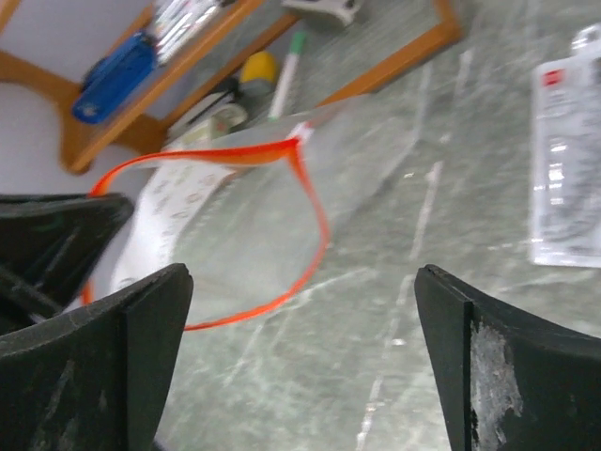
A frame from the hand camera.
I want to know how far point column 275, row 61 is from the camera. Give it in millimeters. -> Maybe 558 mm.
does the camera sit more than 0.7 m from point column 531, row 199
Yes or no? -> no
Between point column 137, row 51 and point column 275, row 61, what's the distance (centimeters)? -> It's about 18.0 cm.
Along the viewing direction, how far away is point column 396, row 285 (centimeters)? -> Maybe 39.1 cm.
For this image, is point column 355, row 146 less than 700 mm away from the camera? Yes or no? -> yes
